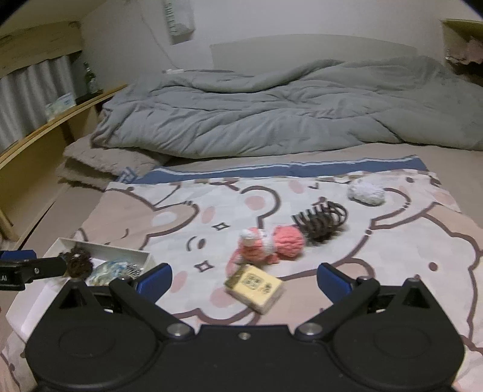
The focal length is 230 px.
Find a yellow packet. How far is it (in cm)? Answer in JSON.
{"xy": [254, 286], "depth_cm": 31.0}
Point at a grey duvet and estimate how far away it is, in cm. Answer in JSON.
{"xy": [272, 115], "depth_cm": 70.2}
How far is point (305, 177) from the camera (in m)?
0.539
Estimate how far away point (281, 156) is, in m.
0.676
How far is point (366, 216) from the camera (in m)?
0.409
